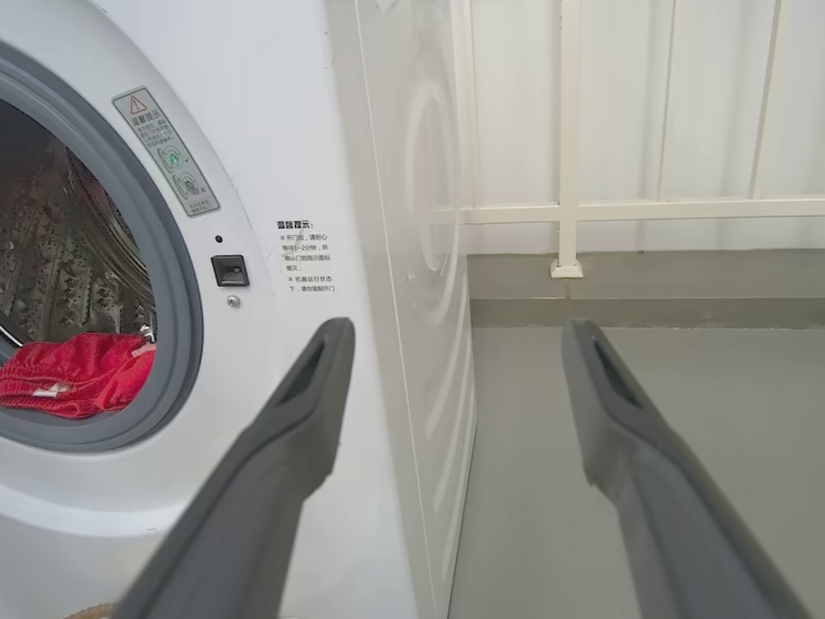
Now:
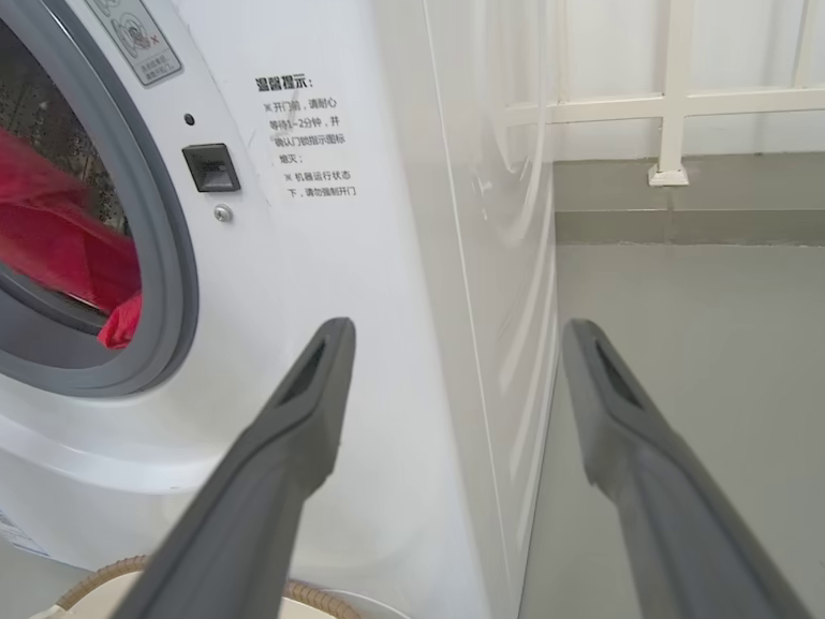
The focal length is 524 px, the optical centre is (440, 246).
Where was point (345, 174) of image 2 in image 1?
[328, 278]
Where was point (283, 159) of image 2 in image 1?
[289, 268]
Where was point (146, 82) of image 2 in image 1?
[191, 214]
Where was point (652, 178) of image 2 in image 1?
[553, 271]
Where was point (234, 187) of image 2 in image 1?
[245, 283]
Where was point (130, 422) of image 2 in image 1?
[113, 474]
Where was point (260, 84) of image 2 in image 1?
[279, 224]
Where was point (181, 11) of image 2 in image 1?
[234, 180]
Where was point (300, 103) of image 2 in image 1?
[304, 236]
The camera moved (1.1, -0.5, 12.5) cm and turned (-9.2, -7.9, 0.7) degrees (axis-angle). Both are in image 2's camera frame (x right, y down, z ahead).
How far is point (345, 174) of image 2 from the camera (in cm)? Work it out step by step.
Same point in image 1: (328, 278)
Lens distortion: small
Corrected for the turn = (328, 278) rotated by (9.2, 7.9, -0.7) degrees = (402, 195)
Parallax in x = 402 - 345 = 57 px
Pixels from centre = 402 - 440 = -38 px
Depth = (focal length × move right - pixels from centre × move ahead) / parallax = (524 × 1.1 - (-38) × 12.5) / 57 = (576.4 - (-475)) / 57 = 1051.4 / 57 = 18.4 cm
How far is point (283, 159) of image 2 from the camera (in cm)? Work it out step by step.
Same point in image 1: (289, 268)
Lens distortion: small
Corrected for the turn = (289, 268) rotated by (9.2, 7.9, -0.7) degrees = (364, 185)
Parallax in x = 364 - 283 = 81 px
Pixels from centre = 364 - 440 = -76 px
Depth = (focal length × move right - pixels from centre × move ahead) / parallax = (524 × 1.1 - (-76) × 12.5) / 81 = (576.4 - (-950)) / 81 = 1526.4 / 81 = 18.8 cm
